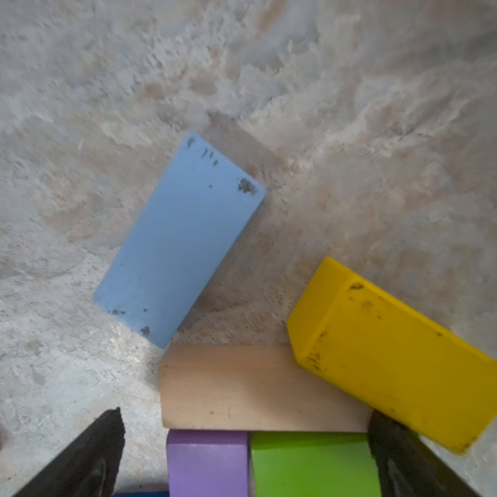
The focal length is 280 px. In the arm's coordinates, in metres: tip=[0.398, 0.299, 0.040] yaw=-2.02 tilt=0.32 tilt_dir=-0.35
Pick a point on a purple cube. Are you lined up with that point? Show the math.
Purple cube: at (207, 456)
Where the gripper would land: (242, 416)
Error right in the image ≈ -0.013 m
Error up in the image ≈ -0.015 m
Image right, in the arm's axes = (cos(yaw), sin(yaw)) = (cos(-2.02), sin(-2.02)) = (-0.434, -0.901)
Image up, in the arm's axes = (-sin(yaw), cos(yaw)) = (0.901, -0.434)
Move = error right * image right + error up * image up = -0.013 * (-0.434, -0.901) + (-0.015) * (0.901, -0.434) = (-0.008, 0.018) m
Goal = tip + move = (0.398, 0.299) + (-0.008, 0.018) = (0.390, 0.317) m
Length of the move = sqrt((-0.008)^2 + 0.018^2) = 0.01970 m
Lined up (within 0.02 m)? 0.01970 < 0.02, so yes
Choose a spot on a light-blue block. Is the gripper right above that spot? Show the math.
Light-blue block: at (204, 201)
Where the gripper would land: (242, 416)
Error right in the image ≈ -0.011 m
Error up in the image ≈ 0.070 m
Image right, in the arm's axes = (cos(yaw), sin(yaw)) = (cos(-2.02), sin(-2.02)) = (-0.434, -0.901)
Image up, in the arm's axes = (-sin(yaw), cos(yaw)) = (0.901, -0.434)
Move = error right * image right + error up * image up = -0.011 * (-0.434, -0.901) + 0.070 * (0.901, -0.434) = (0.068, -0.020) m
Goal = tip + move = (0.398, 0.299) + (0.068, -0.020) = (0.466, 0.279) m
Length of the move = sqrt(0.068^2 + (-0.020)^2) = 0.071 m
Lined up (within 0.02 m)? 0.071 >= 0.02, so no
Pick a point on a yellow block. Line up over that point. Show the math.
Yellow block: at (389, 356)
Where the gripper would land: (242, 416)
Error right in the image ≈ 0.042 m
Error up in the image ≈ 0.029 m
Image right, in the arm's axes = (cos(yaw), sin(yaw)) = (cos(-2.02), sin(-2.02)) = (-0.434, -0.901)
Image up, in the arm's axes = (-sin(yaw), cos(yaw)) = (0.901, -0.434)
Move = error right * image right + error up * image up = 0.042 * (-0.434, -0.901) + 0.029 * (0.901, -0.434) = (0.008, -0.050) m
Goal = tip + move = (0.398, 0.299) + (0.008, -0.050) = (0.406, 0.249) m
Length of the move = sqrt(0.008^2 + (-0.050)^2) = 0.051 m
Lined up already (within 0.02 m)? 0.051 >= 0.02, so no
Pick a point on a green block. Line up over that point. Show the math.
Green block: at (304, 464)
Where the gripper would land: (242, 416)
Error right in the image ≈ 0.022 m
Error up in the image ≈ -0.018 m
Image right, in the arm's axes = (cos(yaw), sin(yaw)) = (cos(-2.02), sin(-2.02)) = (-0.434, -0.901)
Image up, in the arm's axes = (-sin(yaw), cos(yaw)) = (0.901, -0.434)
Move = error right * image right + error up * image up = 0.022 * (-0.434, -0.901) + (-0.018) * (0.901, -0.434) = (-0.026, -0.012) m
Goal = tip + move = (0.398, 0.299) + (-0.026, -0.012) = (0.372, 0.287) m
Length of the move = sqrt((-0.026)^2 + (-0.012)^2) = 0.029 m
Lined up already (within 0.02 m)? 0.029 >= 0.02, so no
